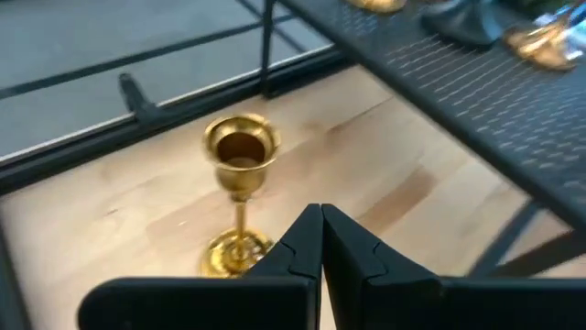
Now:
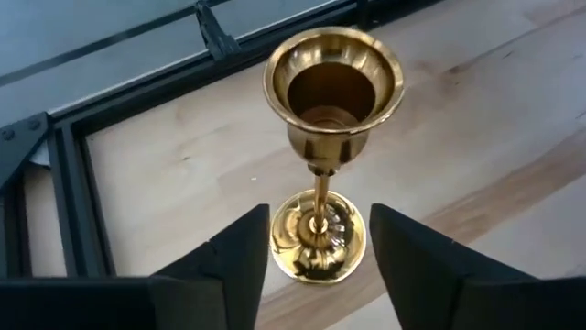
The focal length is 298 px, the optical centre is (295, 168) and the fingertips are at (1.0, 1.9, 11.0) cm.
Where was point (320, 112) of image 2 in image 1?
[236, 161]
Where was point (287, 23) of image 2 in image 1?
[205, 93]
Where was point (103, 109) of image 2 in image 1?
[23, 169]
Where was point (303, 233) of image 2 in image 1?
[228, 262]
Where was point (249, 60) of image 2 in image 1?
[173, 122]
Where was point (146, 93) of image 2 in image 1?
[76, 152]
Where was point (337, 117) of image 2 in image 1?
[246, 164]
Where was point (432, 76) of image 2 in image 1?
[319, 134]
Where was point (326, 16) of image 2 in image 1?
[237, 87]
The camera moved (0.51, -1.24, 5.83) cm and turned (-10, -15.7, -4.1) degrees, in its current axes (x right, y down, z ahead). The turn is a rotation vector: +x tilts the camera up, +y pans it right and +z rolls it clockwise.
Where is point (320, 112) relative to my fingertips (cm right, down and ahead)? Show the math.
Same point in image 1: (236, 161)
Lens distortion: small
Without the rotation = (236, 161) rotated by (10, 15.7, 4.1) degrees = (321, 107)
Shift in y = 107 - 112 = -5 px, too small to triangulate
Estimated depth ≈ 9.3 cm
Right of the camera = (x - centre x) × depth / focal length = (320 - 295) × 9.3 / 298 = 0.8 cm
Down from the camera = (y - centre y) × depth / focal length = (112 - 168) × 9.3 / 298 = -1.7 cm
From the fingertips = (right, down, depth) - fingertips = (0.8, -1.7, 9.3) - (1.0, 1.9, 11.0) = (-0.2, -3.6, -1.7) cm
If I closed now, would that point be between the fingertips? no
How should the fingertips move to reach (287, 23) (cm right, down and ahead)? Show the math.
Same point in image 1: (205, 93)
Lens distortion: small, but the parallax is too slight for a reliable depth
Estimated depth ≈ 30.7 cm
Right of the camera ≈ -0.9 cm
Down from the camera ≈ -15.1 cm
From the fingertips = (right, down, depth) - fingertips = (-0.9, -15.1, 30.7) - (1.0, 1.9, 11.0) = (-1.9, -17.0, 19.7) cm
If I closed now, would that point be between the fingertips? no
